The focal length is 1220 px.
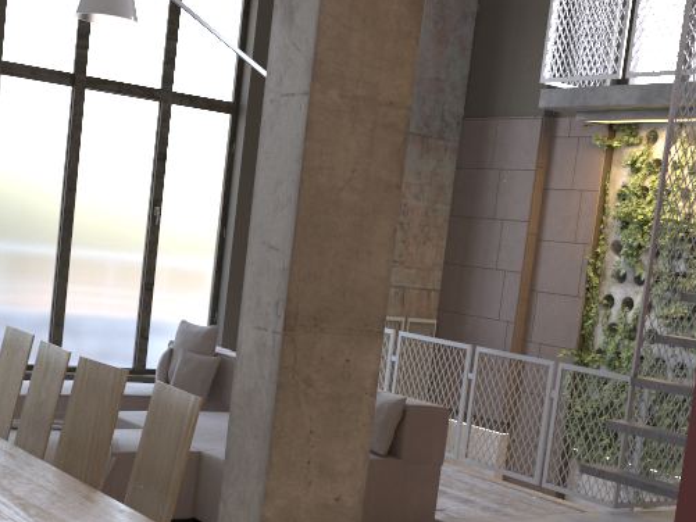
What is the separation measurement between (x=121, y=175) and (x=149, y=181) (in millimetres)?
324

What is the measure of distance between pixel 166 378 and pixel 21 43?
14.1ft

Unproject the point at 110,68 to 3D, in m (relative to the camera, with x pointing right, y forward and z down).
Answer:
(-2.38, 12.26, -1.91)

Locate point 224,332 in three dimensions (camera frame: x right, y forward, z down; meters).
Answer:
(-1.33, 13.06, 0.77)

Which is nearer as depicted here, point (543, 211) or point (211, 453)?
point (211, 453)

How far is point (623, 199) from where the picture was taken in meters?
11.7

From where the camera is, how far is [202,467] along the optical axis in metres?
6.79

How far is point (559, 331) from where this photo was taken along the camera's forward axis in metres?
11.9

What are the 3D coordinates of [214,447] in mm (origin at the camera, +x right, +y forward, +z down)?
(-769, 6930, 1076)

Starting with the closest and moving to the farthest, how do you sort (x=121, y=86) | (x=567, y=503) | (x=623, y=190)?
(x=567, y=503)
(x=623, y=190)
(x=121, y=86)

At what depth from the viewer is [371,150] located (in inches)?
201

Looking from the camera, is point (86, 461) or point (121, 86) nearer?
point (86, 461)

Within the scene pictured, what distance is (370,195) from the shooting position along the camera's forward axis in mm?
5125

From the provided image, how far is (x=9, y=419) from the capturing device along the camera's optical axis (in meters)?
4.88

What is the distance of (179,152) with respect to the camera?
1280 cm

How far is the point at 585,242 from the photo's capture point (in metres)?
11.7

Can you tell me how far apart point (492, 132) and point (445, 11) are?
1.34 meters

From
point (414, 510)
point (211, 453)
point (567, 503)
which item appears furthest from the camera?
point (567, 503)

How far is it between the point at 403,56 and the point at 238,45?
26.9ft

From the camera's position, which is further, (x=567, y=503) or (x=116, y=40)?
(x=116, y=40)

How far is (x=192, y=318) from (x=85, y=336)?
1.26 meters

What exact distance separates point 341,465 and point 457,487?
402cm

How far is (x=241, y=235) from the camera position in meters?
13.1
